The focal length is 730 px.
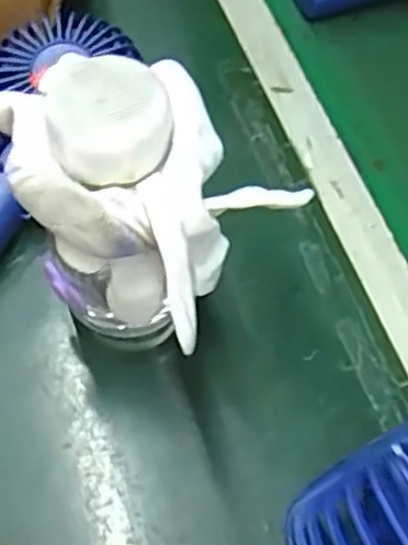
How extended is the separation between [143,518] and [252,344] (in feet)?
0.318

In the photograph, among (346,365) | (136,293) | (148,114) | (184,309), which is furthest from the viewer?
(346,365)

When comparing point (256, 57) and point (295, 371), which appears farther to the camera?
point (256, 57)

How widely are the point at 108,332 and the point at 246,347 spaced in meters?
0.069

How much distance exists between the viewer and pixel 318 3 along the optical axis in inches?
18.43

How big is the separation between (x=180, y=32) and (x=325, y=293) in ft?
0.638

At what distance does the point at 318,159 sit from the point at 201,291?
0.171 m

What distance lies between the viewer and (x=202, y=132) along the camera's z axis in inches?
10.03

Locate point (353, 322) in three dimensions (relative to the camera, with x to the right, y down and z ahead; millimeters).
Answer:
(75, 25, 371)

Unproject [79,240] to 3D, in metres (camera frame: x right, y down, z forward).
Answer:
(-0.043, -0.011, 0.251)

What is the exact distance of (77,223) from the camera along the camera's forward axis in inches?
9.54

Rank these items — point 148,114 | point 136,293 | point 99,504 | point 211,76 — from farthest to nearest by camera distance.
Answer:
point 211,76
point 99,504
point 136,293
point 148,114

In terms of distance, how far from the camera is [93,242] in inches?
9.79

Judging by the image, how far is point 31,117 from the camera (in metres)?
0.252

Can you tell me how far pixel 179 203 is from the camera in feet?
0.796

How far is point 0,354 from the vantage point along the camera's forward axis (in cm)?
35.4

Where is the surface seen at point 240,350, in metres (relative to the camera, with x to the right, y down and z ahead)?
(0.018, 0.038, 0.367)

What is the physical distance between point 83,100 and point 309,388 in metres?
0.185

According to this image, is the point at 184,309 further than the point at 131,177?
No

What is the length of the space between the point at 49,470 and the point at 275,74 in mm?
263

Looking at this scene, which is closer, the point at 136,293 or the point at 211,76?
the point at 136,293

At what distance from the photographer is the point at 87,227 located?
0.797 feet

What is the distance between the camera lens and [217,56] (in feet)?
1.454
